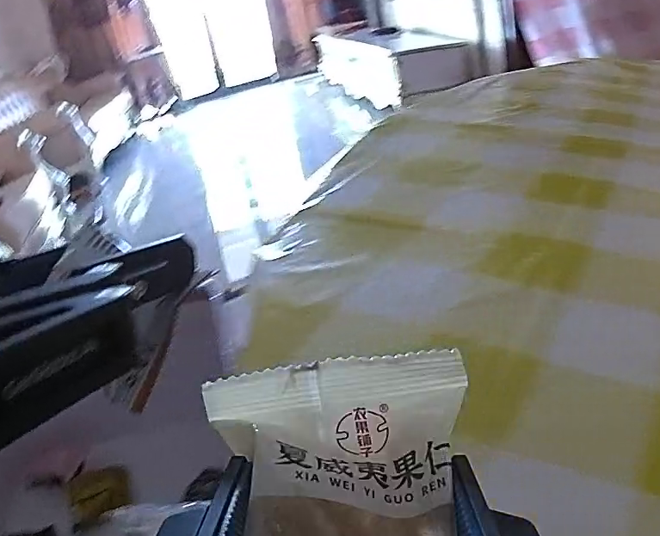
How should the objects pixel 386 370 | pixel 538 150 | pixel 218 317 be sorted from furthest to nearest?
pixel 538 150 > pixel 218 317 > pixel 386 370

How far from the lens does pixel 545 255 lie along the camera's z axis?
0.993 ft

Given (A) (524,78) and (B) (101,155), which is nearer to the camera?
(A) (524,78)

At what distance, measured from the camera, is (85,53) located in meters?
4.622

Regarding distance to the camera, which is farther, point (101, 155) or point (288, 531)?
point (101, 155)

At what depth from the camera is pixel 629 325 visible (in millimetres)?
237

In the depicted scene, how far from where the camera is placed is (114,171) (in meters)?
3.734

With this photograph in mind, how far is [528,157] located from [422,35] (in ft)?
11.370

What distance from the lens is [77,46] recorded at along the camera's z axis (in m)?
4.575

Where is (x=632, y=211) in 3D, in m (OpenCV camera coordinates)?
(0.215, -0.047, 0.336)

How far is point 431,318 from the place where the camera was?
0.890 feet

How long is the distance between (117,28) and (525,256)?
5.392 m

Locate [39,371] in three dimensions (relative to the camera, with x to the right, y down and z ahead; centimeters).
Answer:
(-5.9, 1.9, 9.4)

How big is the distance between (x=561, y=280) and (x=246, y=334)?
180 millimetres

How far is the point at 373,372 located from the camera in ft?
0.404

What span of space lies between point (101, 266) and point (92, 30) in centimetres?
549.6

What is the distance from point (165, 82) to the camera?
4880mm
